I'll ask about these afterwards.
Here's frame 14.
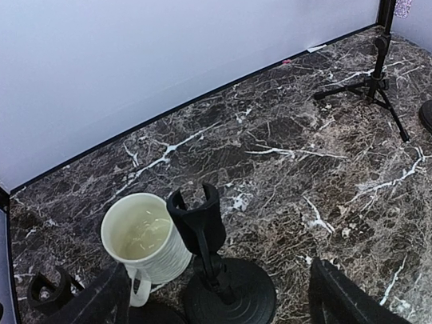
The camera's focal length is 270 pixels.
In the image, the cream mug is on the left.
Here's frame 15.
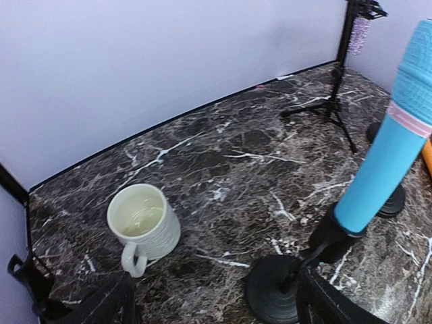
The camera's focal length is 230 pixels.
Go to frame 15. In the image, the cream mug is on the left.
